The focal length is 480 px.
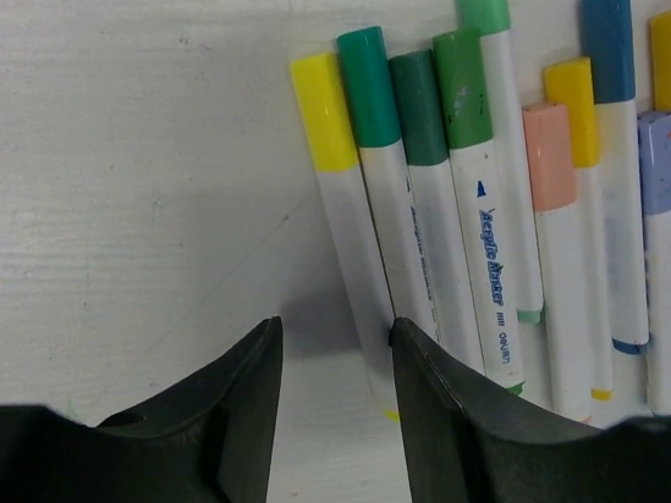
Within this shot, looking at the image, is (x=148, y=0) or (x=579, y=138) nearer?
(x=148, y=0)

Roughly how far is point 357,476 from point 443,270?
0.093 meters

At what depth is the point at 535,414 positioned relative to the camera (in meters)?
0.076

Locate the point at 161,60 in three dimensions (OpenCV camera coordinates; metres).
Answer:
(-0.046, -0.050, 0.126)

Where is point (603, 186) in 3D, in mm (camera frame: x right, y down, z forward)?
(83, -20, 147)

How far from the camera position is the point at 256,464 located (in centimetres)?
10.3

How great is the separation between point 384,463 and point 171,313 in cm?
10.1

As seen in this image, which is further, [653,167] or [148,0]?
[653,167]

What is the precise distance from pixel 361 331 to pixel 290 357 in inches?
1.03

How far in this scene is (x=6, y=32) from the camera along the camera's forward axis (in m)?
0.119

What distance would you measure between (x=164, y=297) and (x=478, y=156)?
0.339 feet

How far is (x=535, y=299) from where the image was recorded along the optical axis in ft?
0.513

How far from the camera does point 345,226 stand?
0.147m

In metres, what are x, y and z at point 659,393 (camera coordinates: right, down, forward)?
(0.126, 0.056, 0.185)

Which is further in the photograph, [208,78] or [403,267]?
[403,267]

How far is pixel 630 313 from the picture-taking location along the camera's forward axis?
0.165 metres

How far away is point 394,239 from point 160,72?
3.19 inches

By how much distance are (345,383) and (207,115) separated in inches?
3.96

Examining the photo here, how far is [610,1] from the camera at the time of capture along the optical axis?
129 millimetres

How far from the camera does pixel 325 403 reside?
172mm

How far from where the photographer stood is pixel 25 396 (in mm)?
155
